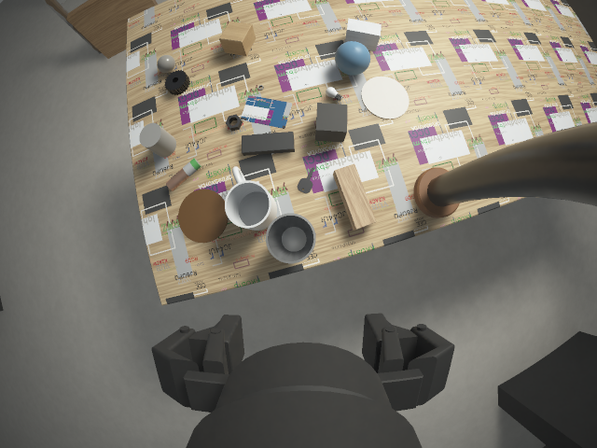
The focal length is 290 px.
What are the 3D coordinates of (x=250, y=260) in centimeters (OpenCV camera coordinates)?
(-8.2, 6.3, 48.9)

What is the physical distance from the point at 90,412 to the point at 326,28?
95.98 inches

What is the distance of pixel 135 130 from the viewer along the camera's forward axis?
1.685 ft

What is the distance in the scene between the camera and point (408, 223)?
1.588 ft

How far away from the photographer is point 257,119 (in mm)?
504

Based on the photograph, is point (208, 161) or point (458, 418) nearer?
point (208, 161)

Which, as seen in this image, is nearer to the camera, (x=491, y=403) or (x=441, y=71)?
(x=441, y=71)

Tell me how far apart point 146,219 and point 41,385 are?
2313 mm

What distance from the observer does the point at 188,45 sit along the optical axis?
0.524 meters

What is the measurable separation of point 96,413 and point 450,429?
2311 mm

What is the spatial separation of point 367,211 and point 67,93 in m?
2.301

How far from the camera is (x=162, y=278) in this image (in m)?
0.491

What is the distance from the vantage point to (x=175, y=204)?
500mm

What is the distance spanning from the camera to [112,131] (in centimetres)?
147.1

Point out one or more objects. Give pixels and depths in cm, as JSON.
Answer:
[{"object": "mug", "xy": [249, 203], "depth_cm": 49.1}, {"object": "block", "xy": [354, 197], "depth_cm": 45.9}, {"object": "key", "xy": [306, 183], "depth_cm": 49.1}, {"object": "cup", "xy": [290, 238], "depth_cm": 48.5}, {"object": "coaster", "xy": [202, 216], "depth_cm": 49.2}, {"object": "battery", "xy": [183, 175], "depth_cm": 48.3}]

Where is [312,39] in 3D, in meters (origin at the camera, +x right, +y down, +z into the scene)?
(0.028, -0.378, 0.514)

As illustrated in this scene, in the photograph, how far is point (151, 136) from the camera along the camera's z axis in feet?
1.453

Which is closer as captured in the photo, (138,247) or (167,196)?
(167,196)
